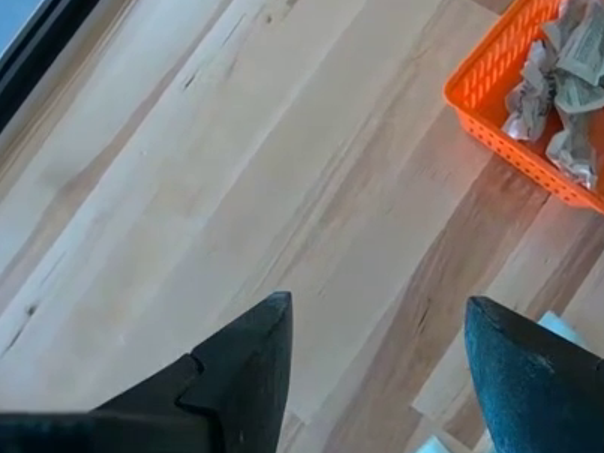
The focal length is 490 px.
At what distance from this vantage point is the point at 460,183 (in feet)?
1.013

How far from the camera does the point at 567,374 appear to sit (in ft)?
0.221

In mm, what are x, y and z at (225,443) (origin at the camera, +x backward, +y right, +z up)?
(-69, -11, -31)

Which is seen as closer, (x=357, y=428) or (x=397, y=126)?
(x=357, y=428)

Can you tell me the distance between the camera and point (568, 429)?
0.219 ft

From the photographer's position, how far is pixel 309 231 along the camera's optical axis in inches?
12.80

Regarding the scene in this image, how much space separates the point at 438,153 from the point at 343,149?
2.49 inches

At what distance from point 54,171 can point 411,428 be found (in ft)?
1.022

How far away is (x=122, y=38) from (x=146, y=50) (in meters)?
0.024

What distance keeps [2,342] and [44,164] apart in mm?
132

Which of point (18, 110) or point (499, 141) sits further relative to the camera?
point (18, 110)

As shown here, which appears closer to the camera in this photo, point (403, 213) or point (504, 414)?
point (504, 414)

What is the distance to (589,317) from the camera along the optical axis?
0.276m

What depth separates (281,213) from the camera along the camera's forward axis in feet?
1.090

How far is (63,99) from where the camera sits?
388 mm

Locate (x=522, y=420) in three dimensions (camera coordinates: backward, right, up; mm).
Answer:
(-81, 38, -34)

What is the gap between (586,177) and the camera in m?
0.259

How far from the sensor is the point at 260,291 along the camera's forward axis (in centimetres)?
32.5

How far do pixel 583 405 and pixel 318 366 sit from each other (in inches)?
9.98

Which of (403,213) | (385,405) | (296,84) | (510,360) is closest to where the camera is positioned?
(510,360)

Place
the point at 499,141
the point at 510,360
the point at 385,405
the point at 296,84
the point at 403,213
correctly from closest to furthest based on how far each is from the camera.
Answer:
the point at 510,360, the point at 499,141, the point at 385,405, the point at 403,213, the point at 296,84

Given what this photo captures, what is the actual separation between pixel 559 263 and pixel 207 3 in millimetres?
312

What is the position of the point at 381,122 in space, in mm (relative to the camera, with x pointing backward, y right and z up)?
(-329, 55, 71)
